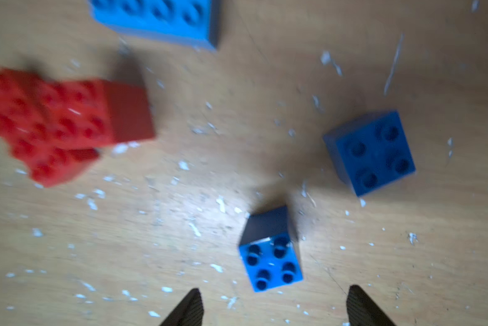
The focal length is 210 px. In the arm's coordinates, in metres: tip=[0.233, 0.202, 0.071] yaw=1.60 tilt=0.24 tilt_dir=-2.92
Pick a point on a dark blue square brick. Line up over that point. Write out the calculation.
Dark blue square brick: pixel (269, 251)
Going straight down, the gripper lands at: (272, 261)
Error right in the image ≈ -0.002 m
Error up in the image ≈ 0.006 m
Image right, in the arm's axes = (cos(yaw), sin(yaw)) = (cos(1.60), sin(1.60)) = (-0.029, 1.000)
Image up, in the arm's axes = (-sin(yaw), cos(yaw)) = (-1.000, -0.029)
Move = error right · image right + error up · image up = -0.002 · (-0.029, 1.000) + 0.006 · (-1.000, -0.029) = (-0.006, -0.002) m
New position = tip + move = (0.233, 0.202) + (-0.006, -0.002) = (0.227, 0.200) m
Length of the move = √((-0.006)² + (-0.002)²) = 0.006 m
Lined up before the move (within 0.02 m)? 0.006 < 0.02, so yes
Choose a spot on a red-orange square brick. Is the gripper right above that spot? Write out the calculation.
Red-orange square brick: pixel (99, 111)
Going straight down, the gripper lands at: (272, 261)
Error right in the image ≈ -0.090 m
Error up in the image ≈ 0.079 m
Image right, in the arm's axes = (cos(yaw), sin(yaw)) = (cos(1.60), sin(1.60)) = (-0.029, 1.000)
Image up, in the arm's axes = (-sin(yaw), cos(yaw)) = (-1.000, -0.029)
Move = error right · image right + error up · image up = -0.090 · (-0.029, 1.000) + 0.079 · (-1.000, -0.029) = (-0.076, -0.092) m
New position = tip + move = (0.233, 0.202) + (-0.076, -0.092) = (0.157, 0.110) m
Length of the move = √((-0.076)² + (-0.092)²) = 0.119 m
Lined up (within 0.02 m)? 0.119 ≥ 0.02, so no
